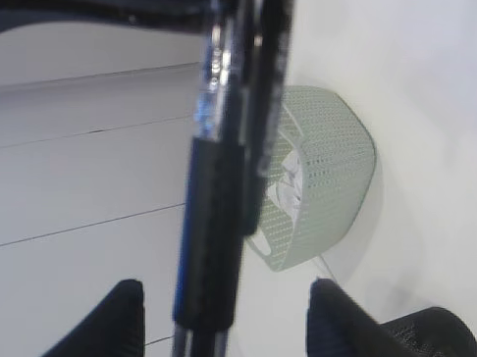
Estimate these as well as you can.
Compute the depth of the pen holder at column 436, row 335 in camera coordinates. -> 427 mm
Before grasping the pen holder, should you move the gripper right? Write 1 for yes and 0 for no. -> 1
